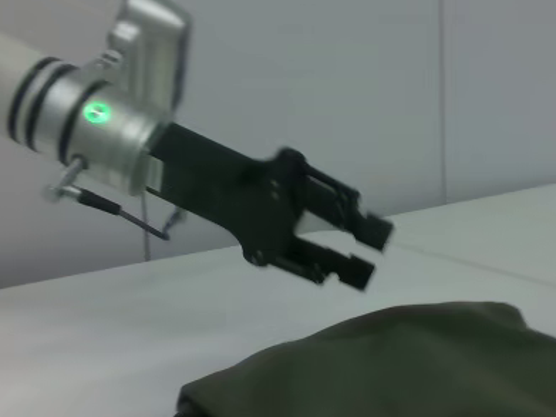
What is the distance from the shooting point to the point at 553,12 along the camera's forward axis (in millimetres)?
1151

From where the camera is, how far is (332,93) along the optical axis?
1.023 meters

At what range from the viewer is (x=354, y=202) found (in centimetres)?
52.8

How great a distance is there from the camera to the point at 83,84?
51.9cm

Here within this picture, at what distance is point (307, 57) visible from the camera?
1.002 metres

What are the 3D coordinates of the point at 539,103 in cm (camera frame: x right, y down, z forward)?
(35.7, -14.4, 116.8)

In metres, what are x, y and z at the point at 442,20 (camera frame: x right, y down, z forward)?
(0.207, -0.236, 1.075)

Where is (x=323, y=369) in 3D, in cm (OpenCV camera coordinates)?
(2.8, 9.8, 52.7)

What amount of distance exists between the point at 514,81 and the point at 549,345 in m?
0.651

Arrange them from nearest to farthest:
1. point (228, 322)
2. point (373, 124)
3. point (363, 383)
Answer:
point (363, 383) → point (228, 322) → point (373, 124)

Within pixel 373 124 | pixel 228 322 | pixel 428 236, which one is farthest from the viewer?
pixel 373 124

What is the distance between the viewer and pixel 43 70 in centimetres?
51.5

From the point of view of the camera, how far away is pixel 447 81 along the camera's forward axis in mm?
1094

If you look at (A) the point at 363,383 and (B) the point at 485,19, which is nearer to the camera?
(A) the point at 363,383

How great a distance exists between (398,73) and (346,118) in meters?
0.092

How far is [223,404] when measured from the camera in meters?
0.486

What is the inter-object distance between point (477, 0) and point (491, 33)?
48mm

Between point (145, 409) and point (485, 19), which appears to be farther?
point (485, 19)

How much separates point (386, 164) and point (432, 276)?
335mm

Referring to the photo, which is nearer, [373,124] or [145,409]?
[145,409]

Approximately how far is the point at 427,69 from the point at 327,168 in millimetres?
185

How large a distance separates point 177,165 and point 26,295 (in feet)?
1.125

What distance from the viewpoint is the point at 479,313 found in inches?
23.74
